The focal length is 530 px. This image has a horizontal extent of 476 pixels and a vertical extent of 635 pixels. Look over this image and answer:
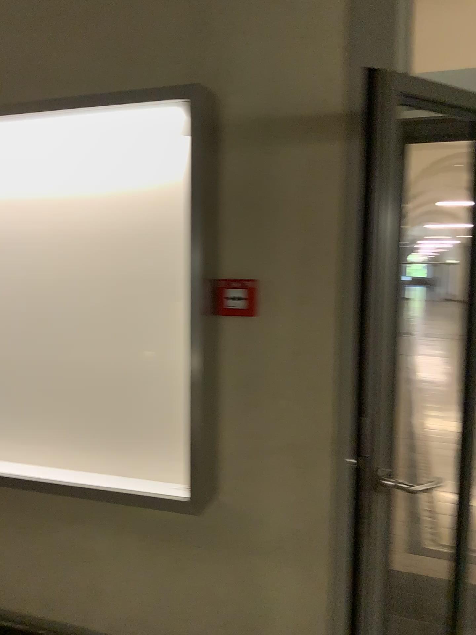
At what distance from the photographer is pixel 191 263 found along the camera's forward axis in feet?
6.38

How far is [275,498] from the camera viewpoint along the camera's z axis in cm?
195

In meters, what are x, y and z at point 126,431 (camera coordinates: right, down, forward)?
(-0.44, 0.48, 2.10)

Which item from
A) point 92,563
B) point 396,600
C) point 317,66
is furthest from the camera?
point 396,600

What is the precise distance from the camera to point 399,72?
5.50ft

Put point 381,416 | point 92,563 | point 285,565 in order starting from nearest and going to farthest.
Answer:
point 381,416
point 285,565
point 92,563

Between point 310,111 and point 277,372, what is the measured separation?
0.92 m

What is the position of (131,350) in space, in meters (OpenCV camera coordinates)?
(-0.41, 0.15, 2.07)

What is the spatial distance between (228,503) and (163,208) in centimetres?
115

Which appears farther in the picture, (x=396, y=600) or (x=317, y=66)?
(x=396, y=600)

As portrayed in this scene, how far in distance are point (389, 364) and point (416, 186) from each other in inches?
37.2

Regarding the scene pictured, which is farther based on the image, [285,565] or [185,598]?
[185,598]

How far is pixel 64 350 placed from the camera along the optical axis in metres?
2.17

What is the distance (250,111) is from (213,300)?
683 mm

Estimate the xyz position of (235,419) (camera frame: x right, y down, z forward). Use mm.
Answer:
(-6, 407, 1981)

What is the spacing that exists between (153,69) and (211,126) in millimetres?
387

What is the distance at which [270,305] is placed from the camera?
1.90 m

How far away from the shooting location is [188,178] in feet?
6.28

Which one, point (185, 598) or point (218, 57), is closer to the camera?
point (218, 57)

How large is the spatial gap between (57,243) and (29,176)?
0.98 feet

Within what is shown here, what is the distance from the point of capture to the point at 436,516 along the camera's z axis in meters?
3.43

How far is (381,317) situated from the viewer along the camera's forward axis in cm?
139

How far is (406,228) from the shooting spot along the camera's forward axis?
6.59ft
